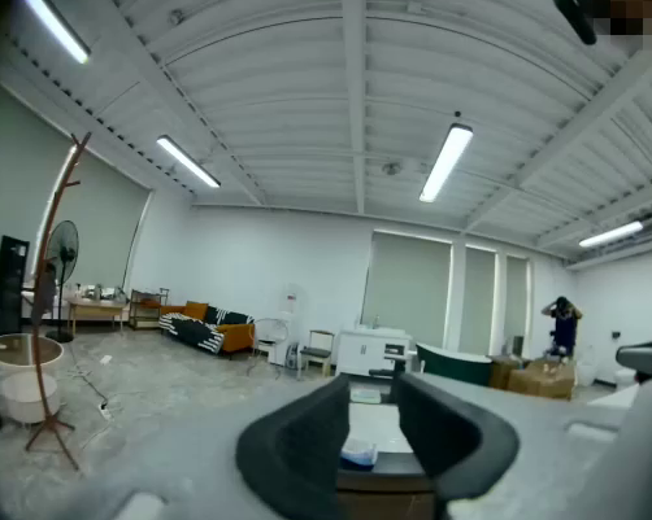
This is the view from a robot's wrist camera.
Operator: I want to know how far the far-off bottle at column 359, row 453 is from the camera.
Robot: Somewhere near 31.7 cm.
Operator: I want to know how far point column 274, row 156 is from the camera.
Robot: Somewhere near 246.2 cm.
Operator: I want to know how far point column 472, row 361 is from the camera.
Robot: Somewhere near 194.6 cm.
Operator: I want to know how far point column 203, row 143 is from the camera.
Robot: Somewhere near 210.9 cm.
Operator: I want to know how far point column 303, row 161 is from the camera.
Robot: Somewhere near 249.9 cm.
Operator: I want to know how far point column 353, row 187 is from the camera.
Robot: Somewhere near 286.5 cm.
